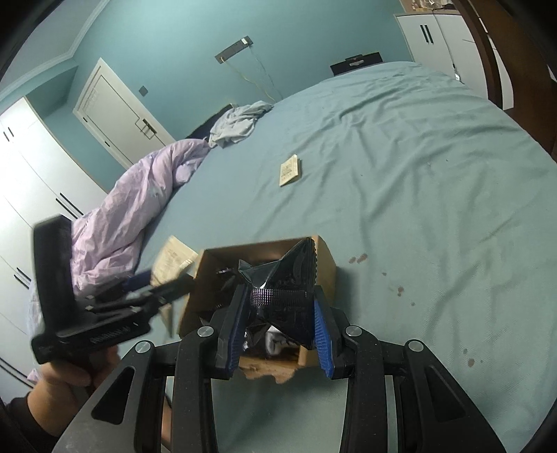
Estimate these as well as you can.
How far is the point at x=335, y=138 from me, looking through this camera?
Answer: 43.9 cm
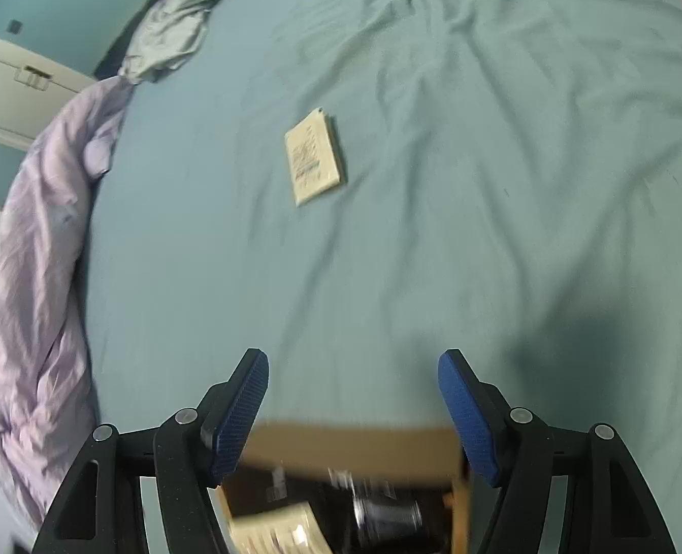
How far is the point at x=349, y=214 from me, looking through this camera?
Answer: 26.0 cm
